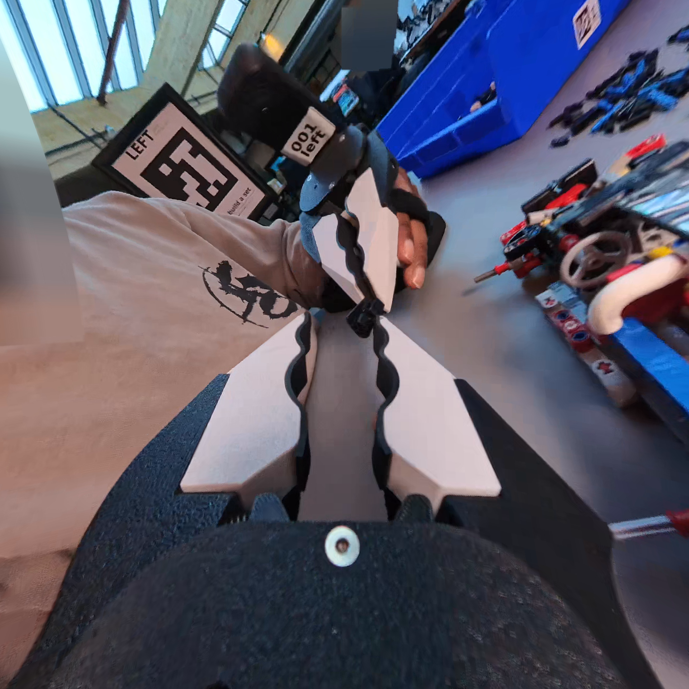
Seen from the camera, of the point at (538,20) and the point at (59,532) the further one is the point at (538,20).
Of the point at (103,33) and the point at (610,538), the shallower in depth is the point at (610,538).
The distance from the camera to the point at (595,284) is 12 cm.
